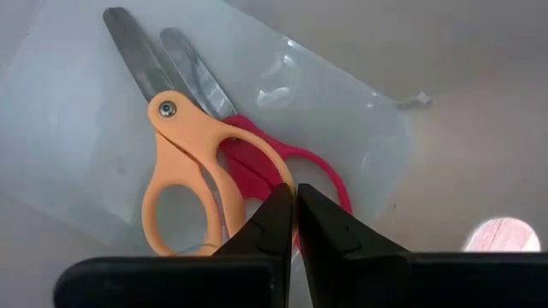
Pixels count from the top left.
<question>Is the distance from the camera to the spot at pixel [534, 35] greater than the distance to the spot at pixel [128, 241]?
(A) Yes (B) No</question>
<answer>(A)</answer>
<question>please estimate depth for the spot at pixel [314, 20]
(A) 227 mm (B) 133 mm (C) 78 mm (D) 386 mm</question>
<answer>(B)</answer>
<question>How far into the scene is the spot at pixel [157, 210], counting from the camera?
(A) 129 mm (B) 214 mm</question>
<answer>(A)</answer>
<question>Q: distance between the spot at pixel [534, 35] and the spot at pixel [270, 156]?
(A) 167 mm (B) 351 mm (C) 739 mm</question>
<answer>(A)</answer>
